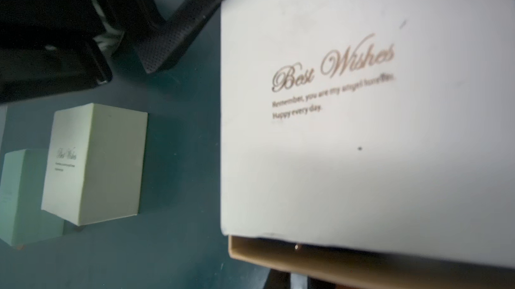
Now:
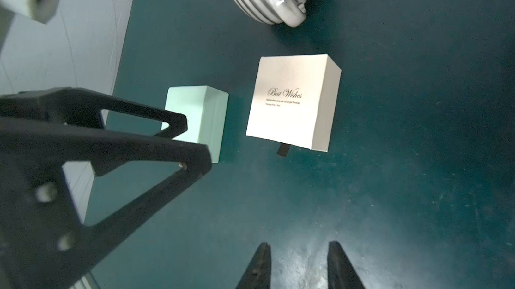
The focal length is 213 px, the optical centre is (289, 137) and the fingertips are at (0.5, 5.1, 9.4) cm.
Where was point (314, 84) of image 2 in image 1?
[84, 141]
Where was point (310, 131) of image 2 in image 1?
[78, 202]
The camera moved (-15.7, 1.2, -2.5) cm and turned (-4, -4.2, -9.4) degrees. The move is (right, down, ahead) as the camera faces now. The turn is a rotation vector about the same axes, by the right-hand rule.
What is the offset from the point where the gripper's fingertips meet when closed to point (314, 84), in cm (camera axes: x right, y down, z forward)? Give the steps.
Same point in image 1: (84, 141)
Lens distortion: small
Without the rotation = (84, 141) rotated by (4, 4.2, 9.4) degrees = (114, 96)
Disparity in x = 114 - 314 = -200 px
Pixels from centre = 114 - 289 = -175 px
Depth = (focal length · move right - pixels from centre · move ahead) / disparity = (213 · (-15.7) - (-175) · (-2.5)) / (-200) = (-3344.1 - 437.5) / (-200) = -3781.6 / (-200) = 18.9 cm
Right of the camera ≈ 2.3 cm
Down from the camera ≈ -4.3 cm
Offset = (right, down, depth) - fingertips = (2.3, -4.3, 18.9) - (0.5, 5.1, 9.4) = (1.8, -9.4, 9.5) cm
Is that point where the fingertips would close? no
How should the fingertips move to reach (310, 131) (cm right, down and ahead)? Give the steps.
Same point in image 1: (78, 202)
Lens distortion: small
Without the rotation = (78, 202) rotated by (4, 4.2, 9.4) degrees = (103, 151)
Disparity in x = 103 - 310 = -207 px
Pixels from centre = 103 - 289 = -186 px
Depth = (focal length · move right - pixels from centre · move ahead) / disparity = (213 · (-15.7) - (-186) · (-2.5)) / (-207) = (-3344.1 - 465) / (-207) = -3809.1 / (-207) = 18.4 cm
Right of the camera = (x - centre x) · depth / focal length = (310 - 289) · 18.4 / 213 = 1.8 cm
Down from the camera = (y - centre y) · depth / focal length = (131 - 137) · 18.4 / 213 = -0.5 cm
Offset = (right, down, depth) - fingertips = (1.8, -0.5, 18.4) - (0.5, 5.1, 9.4) = (1.3, -5.6, 9.0) cm
Is that point where the fingertips would close? no
